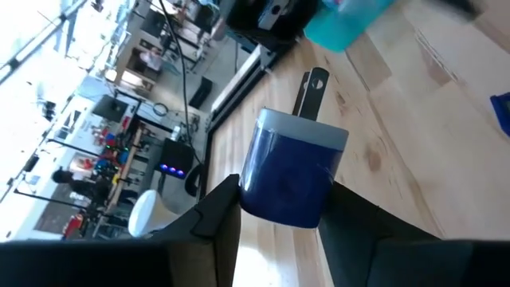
Checking: how far is the pale grey cap from my camera right now? Answer: 7.8 centimetres
How long is the pale grey cap in reality? Answer: 2.8 centimetres
